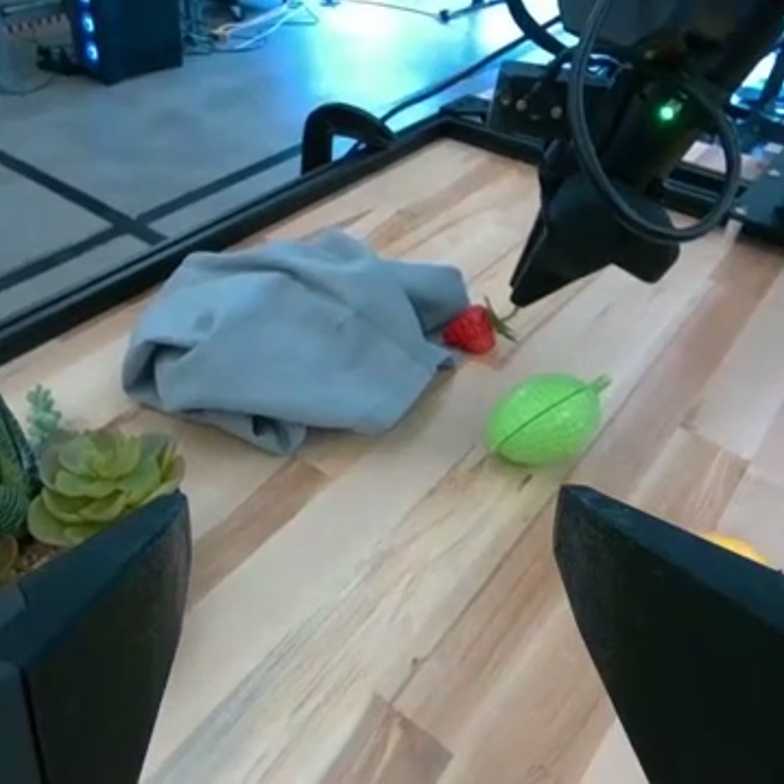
1. The grey cloth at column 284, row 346 — how far ahead of the fingertips along the approach axis? [cm] Roughly is fine. Digits only.
30
2. The grey cloth: left or right of the hand?
left
